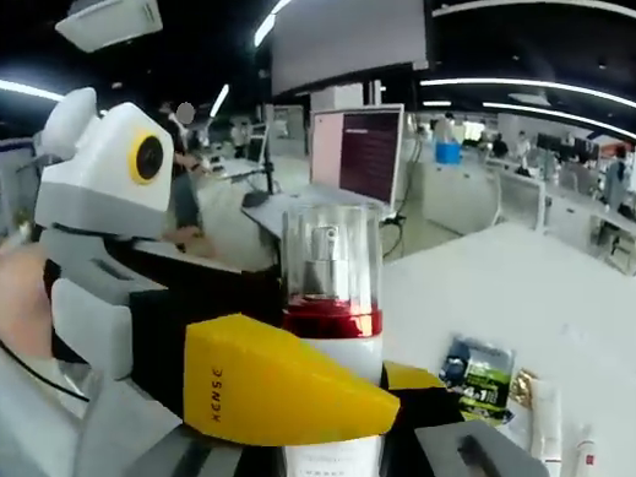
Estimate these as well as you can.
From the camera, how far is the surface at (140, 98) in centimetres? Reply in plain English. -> The depth of the surface at (140, 98) is 307.2 cm.
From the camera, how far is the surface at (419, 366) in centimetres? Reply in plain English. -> The depth of the surface at (419, 366) is 33.5 cm.
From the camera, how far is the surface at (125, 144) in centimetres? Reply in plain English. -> The depth of the surface at (125, 144) is 9.0 cm.
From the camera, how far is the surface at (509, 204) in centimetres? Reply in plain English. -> The depth of the surface at (509, 204) is 159.0 cm.
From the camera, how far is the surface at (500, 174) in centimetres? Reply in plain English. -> The depth of the surface at (500, 174) is 159.7 cm.
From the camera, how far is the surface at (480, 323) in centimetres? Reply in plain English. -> The depth of the surface at (480, 323) is 39.9 cm.
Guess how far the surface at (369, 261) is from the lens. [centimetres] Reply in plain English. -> The camera's distance to the surface at (369, 261) comes out to 8.7 cm.
